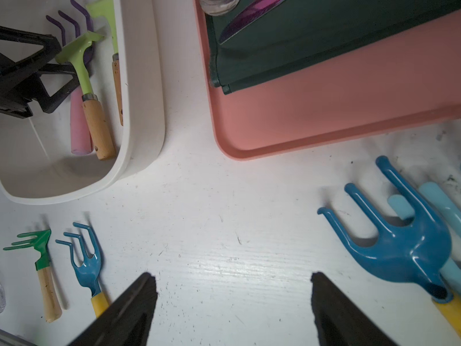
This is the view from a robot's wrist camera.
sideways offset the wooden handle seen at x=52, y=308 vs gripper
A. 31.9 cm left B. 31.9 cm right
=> A.
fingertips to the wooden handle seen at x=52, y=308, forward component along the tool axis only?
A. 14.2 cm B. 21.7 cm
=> A.
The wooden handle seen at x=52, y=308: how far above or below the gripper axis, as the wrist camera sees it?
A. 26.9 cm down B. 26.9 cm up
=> A.
